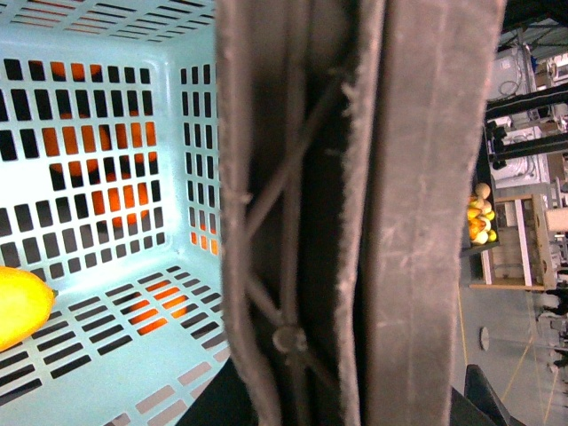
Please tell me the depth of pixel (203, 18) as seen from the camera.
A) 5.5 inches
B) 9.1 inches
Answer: B
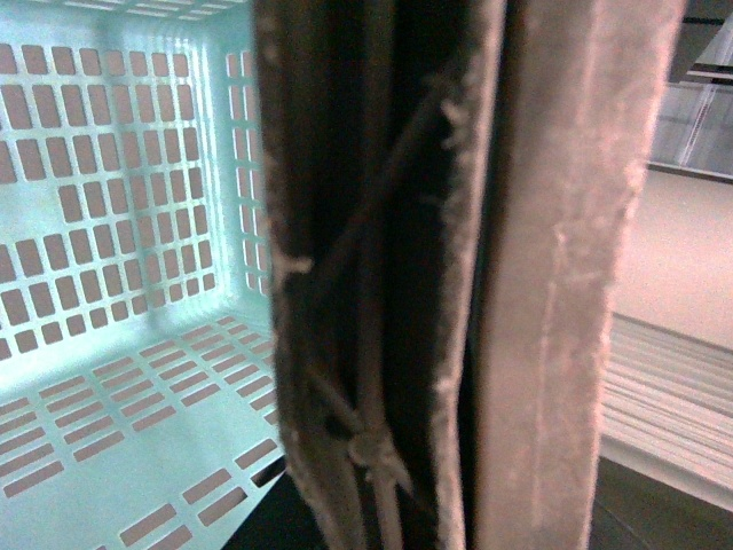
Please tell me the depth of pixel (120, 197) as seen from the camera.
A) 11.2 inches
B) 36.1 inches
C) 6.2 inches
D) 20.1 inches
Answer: A
